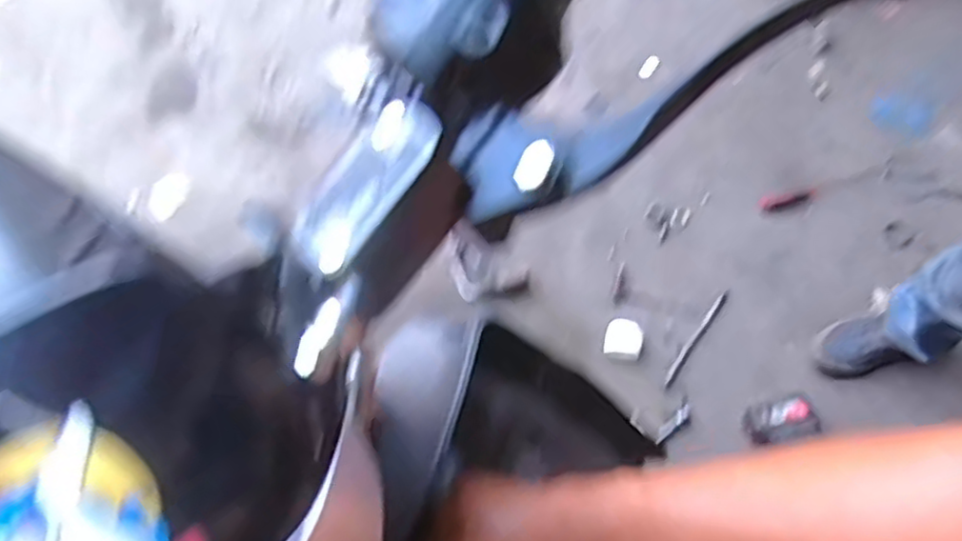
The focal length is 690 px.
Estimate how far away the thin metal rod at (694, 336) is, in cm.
130.3
